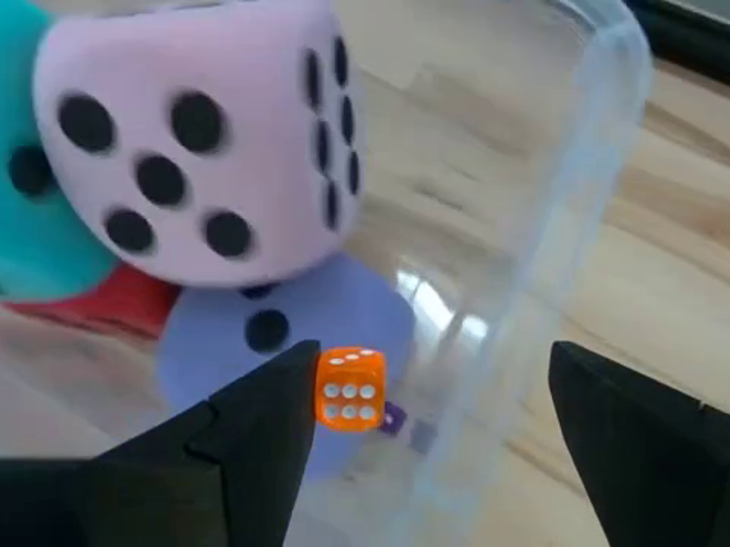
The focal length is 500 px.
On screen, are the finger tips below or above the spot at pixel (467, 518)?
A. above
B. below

A. above

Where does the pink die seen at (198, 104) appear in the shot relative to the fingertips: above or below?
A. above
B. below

A. above

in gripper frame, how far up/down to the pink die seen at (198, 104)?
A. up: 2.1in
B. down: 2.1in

A. up: 2.1in

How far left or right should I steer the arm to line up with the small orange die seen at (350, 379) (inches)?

Left: 0.7in.

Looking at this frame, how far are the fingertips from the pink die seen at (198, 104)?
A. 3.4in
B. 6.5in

A. 3.4in

